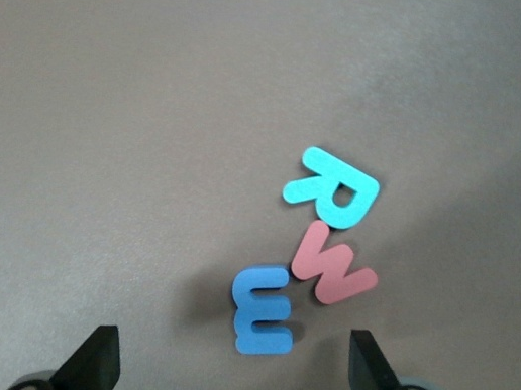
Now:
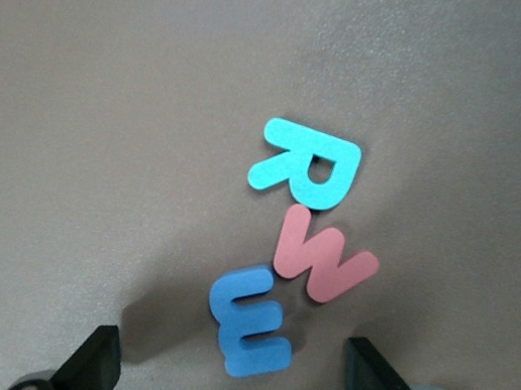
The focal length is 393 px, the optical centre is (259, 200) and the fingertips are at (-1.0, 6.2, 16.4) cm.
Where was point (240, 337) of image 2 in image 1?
[252, 321]
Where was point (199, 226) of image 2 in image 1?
[232, 224]
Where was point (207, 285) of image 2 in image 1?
[232, 274]
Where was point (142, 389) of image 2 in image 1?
[159, 352]
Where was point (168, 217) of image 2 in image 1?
[207, 212]
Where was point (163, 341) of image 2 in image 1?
[185, 314]
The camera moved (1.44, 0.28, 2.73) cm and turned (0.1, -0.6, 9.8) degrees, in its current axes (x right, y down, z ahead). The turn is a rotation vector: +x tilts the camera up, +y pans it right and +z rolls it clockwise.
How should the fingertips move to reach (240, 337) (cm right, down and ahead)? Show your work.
In image 1: (252, 321)
Lens distortion: small
With the camera's turn undone = (252, 321) rotated by (-0.1, 0.6, -9.8) degrees = (277, 321)
Parallax in x = 277 - 240 = 37 px
Pixels from centre = 277 - 259 = 18 px
Depth = (focal length * move right - pixels from centre * move ahead) / parallax = (393 * 1.44 - 18 * 2.73) / 37 = (565.92 - 49.14) / 37 = 516.78 / 37 = 14.0 cm
Right of the camera = (x - centre x) * depth / focal length = (240 - 259) * 14.0 / 393 = -0.7 cm
Down from the camera = (y - centre y) * depth / focal length = (337 - 200) * 14.0 / 393 = 4.9 cm
From the fingertips = (right, down, depth) - fingertips = (-0.7, 4.9, 14.0) - (-1.0, 6.2, 16.4) = (0.3, -1.3, -2.4) cm
Between the fingers? maybe
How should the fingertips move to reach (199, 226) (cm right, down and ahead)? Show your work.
In image 1: (232, 224)
Lens distortion: small
With the camera's turn undone = (232, 224) rotated by (-0.1, 0.6, -9.8) degrees = (241, 229)
Parallax in x = 241 - 199 = 42 px
Pixels from centre = 241 - 259 = -18 px
Depth = (focal length * move right - pixels from centre * move ahead) / parallax = (393 * 1.44 - (-18) * 2.73) / 42 = (565.92 - (-49.14)) / 42 = 615.06 / 42 = 14.6 cm
Right of the camera = (x - centre x) * depth / focal length = (199 - 259) * 14.6 / 393 = -2.2 cm
Down from the camera = (y - centre y) * depth / focal length = (226 - 200) * 14.6 / 393 = 1.0 cm
From the fingertips = (right, down, depth) - fingertips = (-2.2, 1.0, 14.6) - (-1.0, 6.2, 16.4) = (-1.2, -5.2, -1.8) cm
Between the fingers? no
